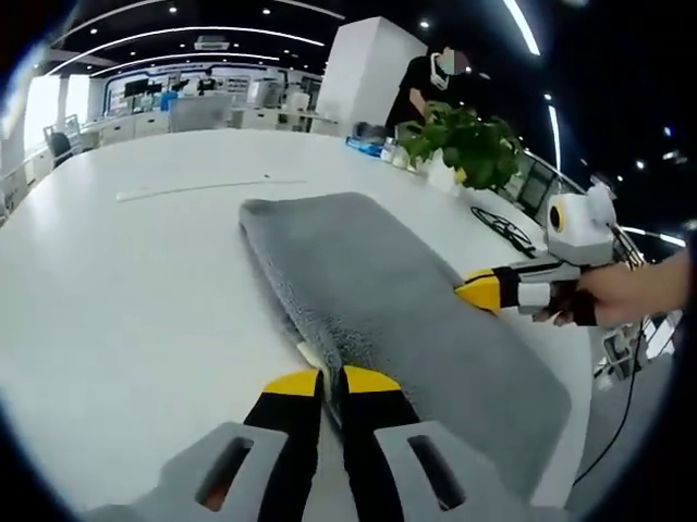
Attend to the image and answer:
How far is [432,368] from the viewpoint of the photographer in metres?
0.13

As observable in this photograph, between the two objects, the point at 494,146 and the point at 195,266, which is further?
the point at 494,146

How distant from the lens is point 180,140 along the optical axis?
1.537 ft

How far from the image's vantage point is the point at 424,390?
114 millimetres

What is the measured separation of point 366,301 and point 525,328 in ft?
0.71

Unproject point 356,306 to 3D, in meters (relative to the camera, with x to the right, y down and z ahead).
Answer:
(0.010, 0.028, 0.155)

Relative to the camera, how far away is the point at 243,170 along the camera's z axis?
350mm

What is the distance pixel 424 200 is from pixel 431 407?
445mm

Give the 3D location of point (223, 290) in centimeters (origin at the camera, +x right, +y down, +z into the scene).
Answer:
(-8.6, 1.9, 15.2)

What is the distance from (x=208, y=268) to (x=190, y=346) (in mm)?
72

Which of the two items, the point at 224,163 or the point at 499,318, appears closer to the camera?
the point at 499,318

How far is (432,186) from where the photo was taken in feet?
2.09

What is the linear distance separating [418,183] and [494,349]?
55.2 cm

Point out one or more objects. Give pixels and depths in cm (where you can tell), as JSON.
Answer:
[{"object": "dark cable", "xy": [501, 228]}, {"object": "grey towel", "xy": [392, 310], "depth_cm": 15.9}, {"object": "potted plant", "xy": [463, 147], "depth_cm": 48.9}, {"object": "white table", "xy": [120, 283]}]

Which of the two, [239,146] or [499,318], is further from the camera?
[239,146]

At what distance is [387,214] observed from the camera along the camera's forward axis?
285 millimetres

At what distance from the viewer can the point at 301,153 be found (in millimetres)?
522

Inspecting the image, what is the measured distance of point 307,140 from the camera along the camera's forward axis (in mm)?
713
